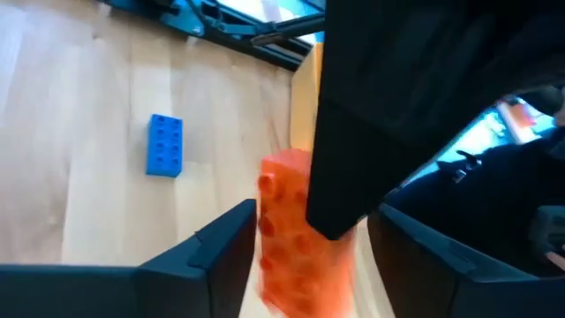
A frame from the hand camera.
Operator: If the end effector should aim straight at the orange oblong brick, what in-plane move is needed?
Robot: left by 0.001 m, down by 0.021 m
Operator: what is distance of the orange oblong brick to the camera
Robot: 0.103 m
